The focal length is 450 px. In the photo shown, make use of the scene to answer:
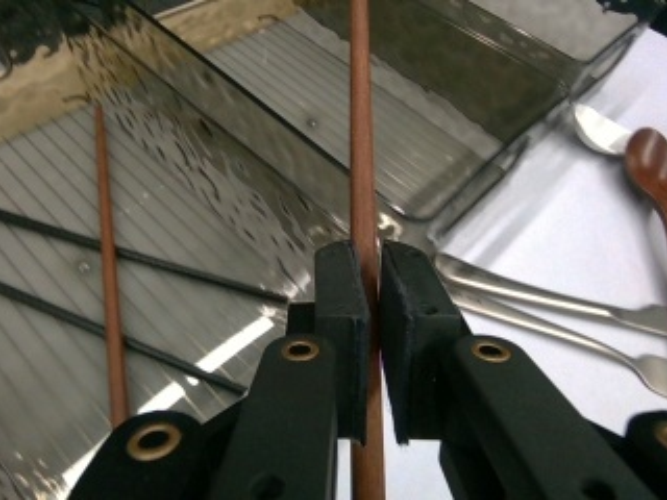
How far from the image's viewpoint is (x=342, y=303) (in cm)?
7.9

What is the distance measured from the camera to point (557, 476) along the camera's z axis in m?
0.049

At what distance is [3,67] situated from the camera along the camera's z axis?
263mm

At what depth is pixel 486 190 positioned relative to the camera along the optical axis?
10.82 inches

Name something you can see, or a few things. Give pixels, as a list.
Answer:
- brown chopstick [361,157]

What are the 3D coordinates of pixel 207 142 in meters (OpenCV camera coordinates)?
(-0.063, -0.053, 0.225)

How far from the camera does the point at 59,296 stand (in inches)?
8.99

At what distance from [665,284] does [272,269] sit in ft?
0.822

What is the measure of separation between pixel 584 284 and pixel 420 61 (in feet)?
0.642

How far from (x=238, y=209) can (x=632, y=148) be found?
28.6cm

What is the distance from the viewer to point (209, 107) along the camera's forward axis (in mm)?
250

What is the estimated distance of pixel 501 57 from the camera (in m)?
0.302

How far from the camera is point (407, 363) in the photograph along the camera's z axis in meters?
0.079

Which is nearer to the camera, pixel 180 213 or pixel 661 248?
pixel 180 213

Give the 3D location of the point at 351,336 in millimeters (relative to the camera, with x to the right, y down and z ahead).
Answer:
(3, 15, 76)

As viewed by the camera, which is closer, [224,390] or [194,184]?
[224,390]

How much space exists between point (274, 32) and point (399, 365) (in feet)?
1.209

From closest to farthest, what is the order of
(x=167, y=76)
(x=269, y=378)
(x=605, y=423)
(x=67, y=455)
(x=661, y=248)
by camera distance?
(x=269, y=378), (x=67, y=455), (x=605, y=423), (x=167, y=76), (x=661, y=248)
